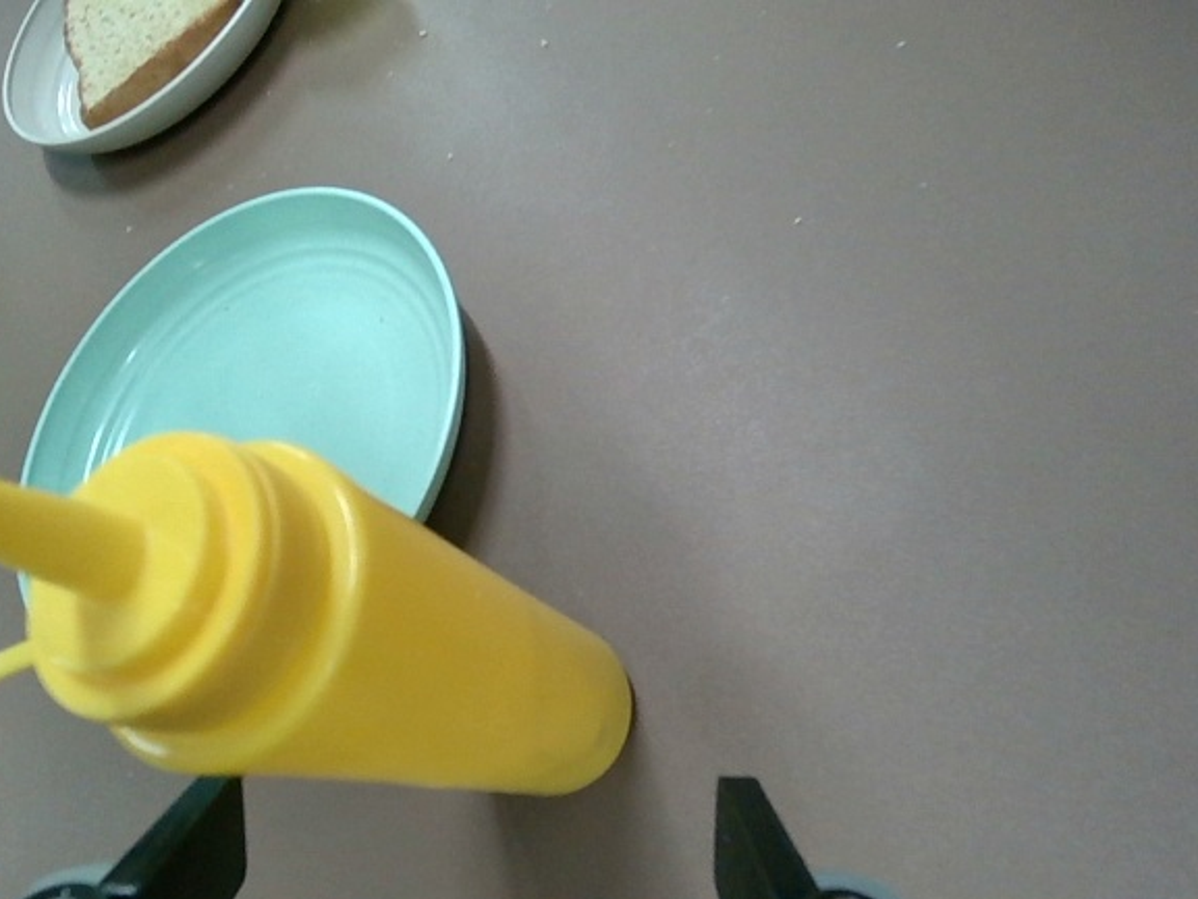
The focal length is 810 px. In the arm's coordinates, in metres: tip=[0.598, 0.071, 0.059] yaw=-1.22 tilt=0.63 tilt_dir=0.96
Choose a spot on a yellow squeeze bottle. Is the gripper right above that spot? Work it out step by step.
Yellow squeeze bottle: pixel (237, 611)
Where the gripper would land: (487, 794)
Error right in the image ≈ 0.013 m (as if seen from straight overhead; perspective puts the point's pixel left of the landing spot)
Error up in the image ≈ 0.017 m
Image right, in the arm's axes = (cos(yaw), sin(yaw)) = (cos(-1.22), sin(-1.22)) = (0.344, -0.939)
Image up, in the arm's axes = (-sin(yaw), cos(yaw)) = (0.939, 0.344)
Move = error right * image right + error up * image up = 0.013 * (0.344, -0.939) + 0.017 * (0.939, 0.344) = (0.020, -0.006) m
New position = tip + move = (0.598, 0.071) + (0.020, -0.006) = (0.618, 0.065) m
Length of the move = sqrt(0.020^2 + (-0.006)^2) = 0.021 m
Lined up (within 0.02 m)? 0.021 >= 0.02, so no
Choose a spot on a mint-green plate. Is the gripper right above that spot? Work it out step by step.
Mint-green plate: pixel (297, 320)
Where the gripper would land: (487, 794)
Error right in the image ≈ -0.112 m
Error up in the image ≈ 0.183 m
Image right, in the arm's axes = (cos(yaw), sin(yaw)) = (cos(-1.22), sin(-1.22)) = (0.344, -0.939)
Image up, in the arm's axes = (-sin(yaw), cos(yaw)) = (0.939, 0.344)
Move = error right * image right + error up * image up = -0.112 * (0.344, -0.939) + 0.183 * (0.939, 0.344) = (0.133, 0.168) m
New position = tip + move = (0.598, 0.071) + (0.133, 0.168) = (0.731, 0.239) m
Length of the move = sqrt(0.133^2 + 0.168^2) = 0.214 m
Lined up (within 0.02 m)? 0.214 >= 0.02, so no
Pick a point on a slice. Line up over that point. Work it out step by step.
Slice: pixel (131, 46)
Where the gripper would land: (487, 794)
Error right in the image ≈ -0.232 m
Error up in the image ≈ 0.381 m
Image right, in the arm's axes = (cos(yaw), sin(yaw)) = (cos(-1.22), sin(-1.22)) = (0.344, -0.939)
Image up, in the arm's axes = (-sin(yaw), cos(yaw)) = (0.939, 0.344)
Move = error right * image right + error up * image up = -0.232 * (0.344, -0.939) + 0.381 * (0.939, 0.344) = (0.278, 0.349) m
New position = tip + move = (0.598, 0.071) + (0.278, 0.349) = (0.876, 0.420) m
Length of the move = sqrt(0.278^2 + 0.349^2) = 0.446 m
Lined up before moving (within 0.02 m)? 0.446 >= 0.02, so no
